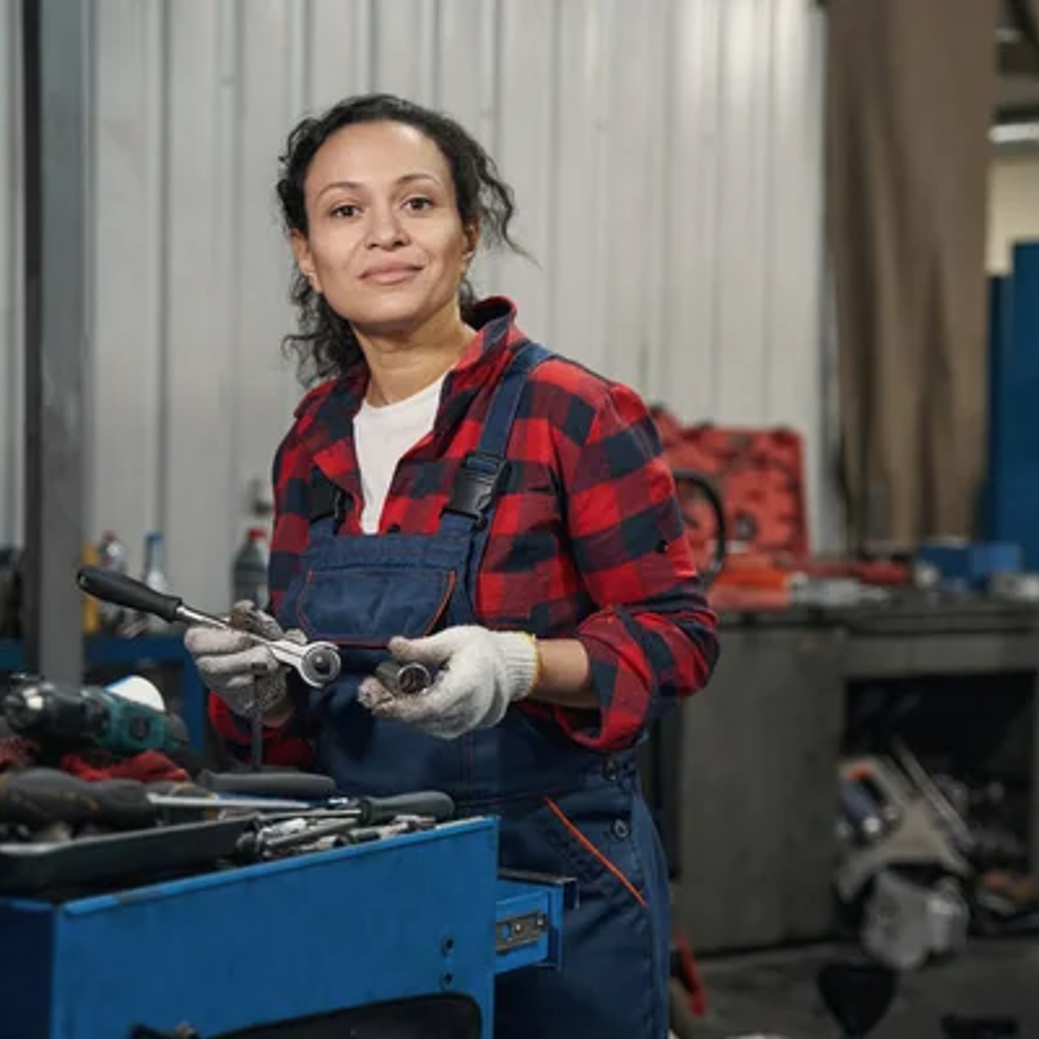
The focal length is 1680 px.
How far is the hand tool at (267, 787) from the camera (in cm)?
120.3
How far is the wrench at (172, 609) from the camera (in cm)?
135.7
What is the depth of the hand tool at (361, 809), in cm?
118.0
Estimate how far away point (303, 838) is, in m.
1.080
